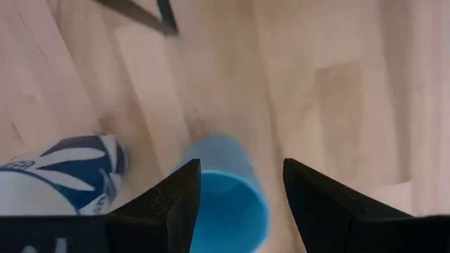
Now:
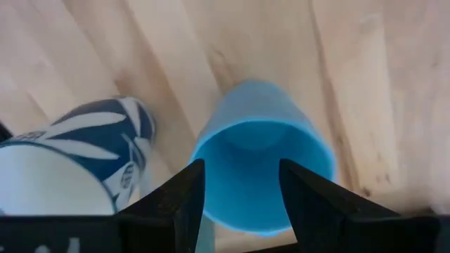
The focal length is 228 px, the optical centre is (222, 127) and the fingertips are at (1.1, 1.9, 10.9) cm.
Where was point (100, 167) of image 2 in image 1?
[77, 197]
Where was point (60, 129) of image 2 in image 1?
[48, 161]
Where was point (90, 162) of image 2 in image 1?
[70, 192]
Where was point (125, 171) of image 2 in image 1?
[98, 203]
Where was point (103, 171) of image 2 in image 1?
[79, 200]
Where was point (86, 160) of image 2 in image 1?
[67, 190]
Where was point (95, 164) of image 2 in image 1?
[74, 194]
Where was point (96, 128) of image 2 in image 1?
[79, 162]
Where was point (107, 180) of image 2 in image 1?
[82, 209]
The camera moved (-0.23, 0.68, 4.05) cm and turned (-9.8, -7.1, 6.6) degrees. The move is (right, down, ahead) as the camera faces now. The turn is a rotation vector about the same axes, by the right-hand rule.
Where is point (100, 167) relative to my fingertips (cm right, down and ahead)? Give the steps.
Match in image 1: (77, 197)
Lens distortion: small
Corrected for the turn = (77, 197) rotated by (9.8, 7.1, -6.6) degrees = (124, 166)
Disparity in x = 124 - 100 = 24 px
Pixels from centre = 124 - 222 = -98 px
Depth = (focal length · move right - pixels from centre · move ahead) / disparity = (228 · (-0.23) - (-98) · 4.05) / 24 = (-52.44 - (-396.9)) / 24 = 344.46 / 24 = 14.4 cm
Right of the camera = (x - centre x) · depth / focal length = (100 - 222) · 14.4 / 228 = -7.7 cm
Down from the camera = (y - centre y) · depth / focal length = (167 - 127) · 14.4 / 228 = 2.5 cm
From the fingertips = (right, down, depth) - fingertips = (-7.7, 2.5, 14.4) - (1.1, 1.9, 10.9) = (-8.8, 0.6, 3.5) cm
Between the fingers? no
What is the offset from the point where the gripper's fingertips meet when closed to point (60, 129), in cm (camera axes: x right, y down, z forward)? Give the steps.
Match in image 1: (48, 161)
Lens distortion: small
Corrected for the turn = (48, 161) rotated by (9.8, 7.1, -6.6) degrees = (94, 137)
Disparity in x = 94 - 60 = 34 px
Pixels from centre = 94 - 222 = -128 px
Depth = (focal length · move right - pixels from centre · move ahead) / disparity = (228 · (-0.23) - (-128) · 4.05) / 34 = (-52.44 - (-518.4)) / 34 = 465.96 / 34 = 13.7 cm
Right of the camera ≈ -9.9 cm
Down from the camera ≈ 0.1 cm
From the fingertips = (right, down, depth) - fingertips = (-9.9, 0.1, 13.7) - (1.1, 1.9, 10.9) = (-11.0, -1.8, 2.8) cm
Between the fingers? no
